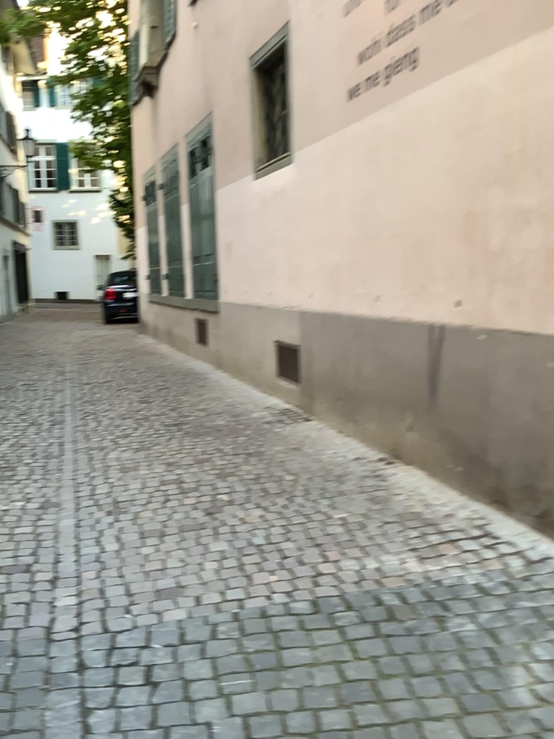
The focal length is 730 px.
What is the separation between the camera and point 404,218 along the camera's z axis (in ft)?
14.4

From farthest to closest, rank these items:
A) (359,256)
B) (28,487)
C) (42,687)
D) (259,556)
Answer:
1. (359,256)
2. (28,487)
3. (259,556)
4. (42,687)

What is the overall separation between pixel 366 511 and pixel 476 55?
2.33 metres

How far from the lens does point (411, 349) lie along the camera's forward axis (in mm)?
4423

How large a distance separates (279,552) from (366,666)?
1.01 metres

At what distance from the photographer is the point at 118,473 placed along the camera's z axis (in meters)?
4.59

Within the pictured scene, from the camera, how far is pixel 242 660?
2398mm

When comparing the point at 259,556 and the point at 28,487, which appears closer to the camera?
the point at 259,556

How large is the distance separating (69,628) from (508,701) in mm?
1518

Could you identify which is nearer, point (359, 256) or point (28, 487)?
point (28, 487)

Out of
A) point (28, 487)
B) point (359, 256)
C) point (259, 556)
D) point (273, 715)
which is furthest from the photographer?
point (359, 256)

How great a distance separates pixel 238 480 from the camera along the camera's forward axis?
14.4 ft

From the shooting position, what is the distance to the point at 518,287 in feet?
11.2

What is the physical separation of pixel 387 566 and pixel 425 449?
132 centimetres

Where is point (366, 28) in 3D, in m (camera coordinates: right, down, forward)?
(0.57, -2.17, 4.72)

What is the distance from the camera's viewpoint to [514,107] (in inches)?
133

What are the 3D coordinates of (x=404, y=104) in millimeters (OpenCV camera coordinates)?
(743, -1546, 4315)

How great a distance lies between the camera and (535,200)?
3270 mm

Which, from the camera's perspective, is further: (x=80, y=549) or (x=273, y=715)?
(x=80, y=549)

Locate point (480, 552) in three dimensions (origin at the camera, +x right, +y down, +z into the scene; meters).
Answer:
(0.87, 0.79, 3.13)

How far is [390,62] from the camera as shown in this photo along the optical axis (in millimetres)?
4457

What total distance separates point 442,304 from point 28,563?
98.7 inches

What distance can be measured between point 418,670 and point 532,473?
4.52 feet
